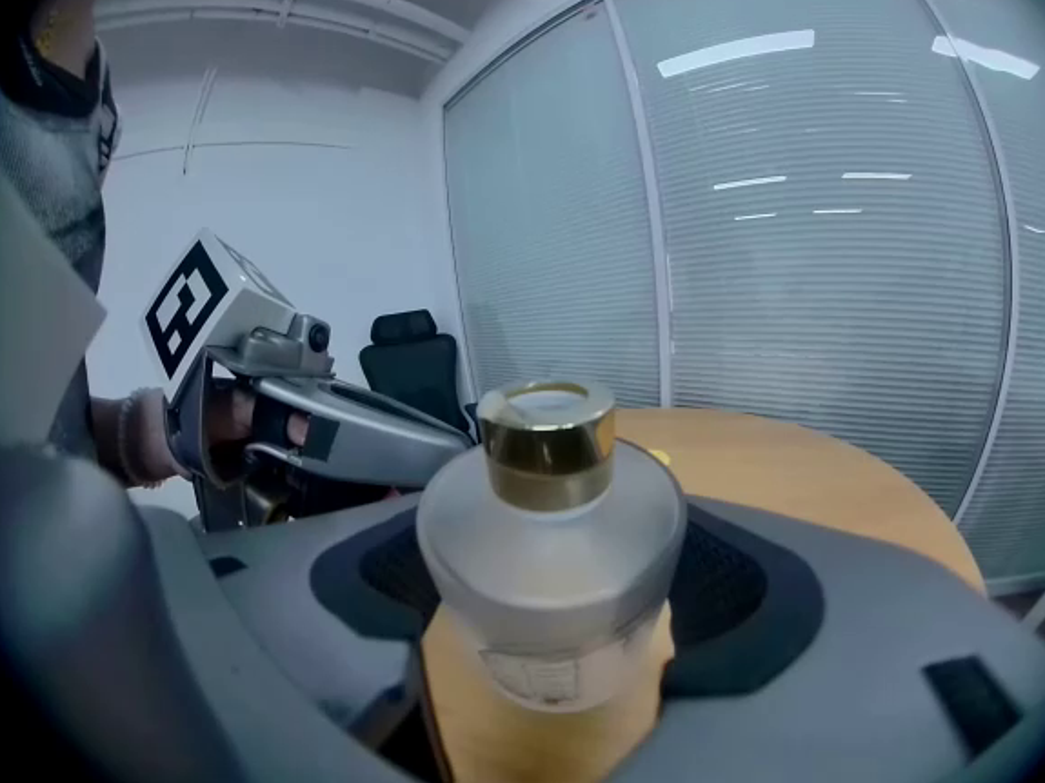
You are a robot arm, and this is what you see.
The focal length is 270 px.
### Give your best guess for how wide the gold cap is. Measure in cm. Roughly is fine. (Use "skip" if it's out of view.)
3

